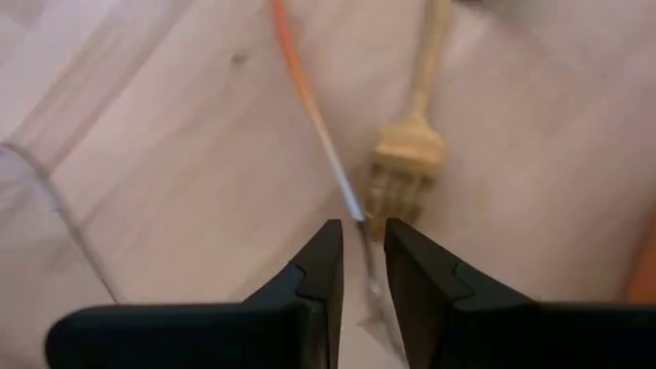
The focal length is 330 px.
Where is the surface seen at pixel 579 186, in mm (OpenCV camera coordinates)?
(101, 1, 132)

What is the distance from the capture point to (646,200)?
0.130 metres

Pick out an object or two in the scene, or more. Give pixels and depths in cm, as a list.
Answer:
- orange-handled fork (306, 103): 13.7 cm
- gold fork (411, 144): 12.0 cm

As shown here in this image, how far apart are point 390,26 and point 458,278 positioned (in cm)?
10.5

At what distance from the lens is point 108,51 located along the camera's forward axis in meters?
0.141

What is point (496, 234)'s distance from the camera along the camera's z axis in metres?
0.135

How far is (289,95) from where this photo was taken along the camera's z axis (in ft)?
0.450

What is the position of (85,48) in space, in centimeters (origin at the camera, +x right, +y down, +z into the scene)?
(-10.3, -5.8, 14.2)

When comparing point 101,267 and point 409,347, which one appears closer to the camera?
point 409,347

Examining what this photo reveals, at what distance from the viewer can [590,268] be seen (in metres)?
0.133

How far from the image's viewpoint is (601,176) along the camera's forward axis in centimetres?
13.1

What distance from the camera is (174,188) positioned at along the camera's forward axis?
5.66 inches

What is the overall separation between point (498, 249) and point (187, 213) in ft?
0.432

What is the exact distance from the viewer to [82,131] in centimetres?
14.5

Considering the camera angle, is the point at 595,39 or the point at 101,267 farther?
the point at 101,267

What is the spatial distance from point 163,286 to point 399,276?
0.365 ft

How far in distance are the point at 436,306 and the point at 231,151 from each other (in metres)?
0.105

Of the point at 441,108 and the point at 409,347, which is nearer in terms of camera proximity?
the point at 409,347
